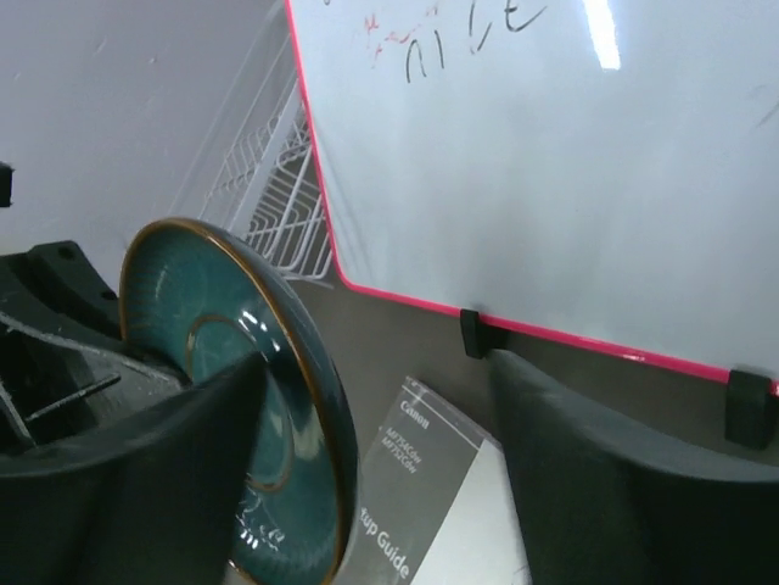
**What is the fingertip distance to the dark teal plate located at [203, 304] (metres)?**
0.070 m

